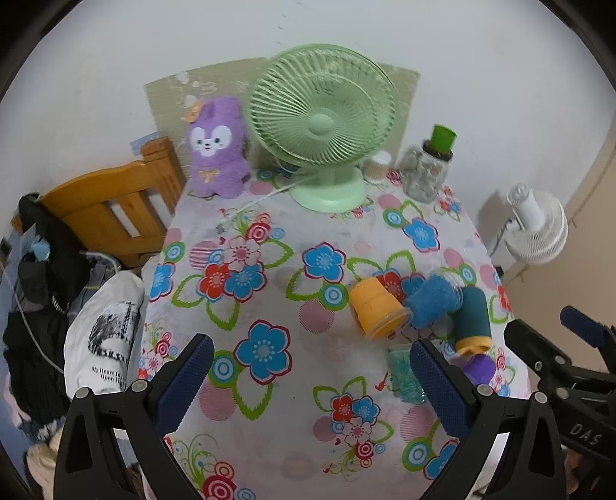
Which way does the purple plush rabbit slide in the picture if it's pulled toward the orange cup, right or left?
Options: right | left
right
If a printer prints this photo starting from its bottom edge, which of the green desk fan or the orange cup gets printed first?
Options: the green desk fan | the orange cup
the orange cup
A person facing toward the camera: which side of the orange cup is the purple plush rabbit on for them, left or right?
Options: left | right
right
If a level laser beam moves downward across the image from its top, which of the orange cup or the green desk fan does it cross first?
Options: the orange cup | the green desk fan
the green desk fan
